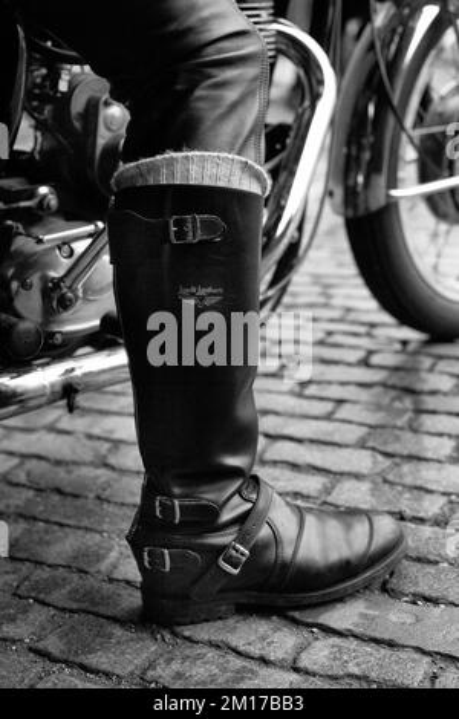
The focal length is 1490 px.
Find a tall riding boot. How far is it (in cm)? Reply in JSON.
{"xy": [214, 406], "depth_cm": 152.7}
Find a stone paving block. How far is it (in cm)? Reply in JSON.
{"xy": [214, 670], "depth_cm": 151.3}
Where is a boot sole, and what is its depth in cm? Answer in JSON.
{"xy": [262, 598], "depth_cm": 160.8}
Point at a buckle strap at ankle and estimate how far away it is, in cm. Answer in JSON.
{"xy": [236, 548], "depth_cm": 156.8}
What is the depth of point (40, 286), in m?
1.721
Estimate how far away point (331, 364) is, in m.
2.345
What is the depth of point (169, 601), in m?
1.577
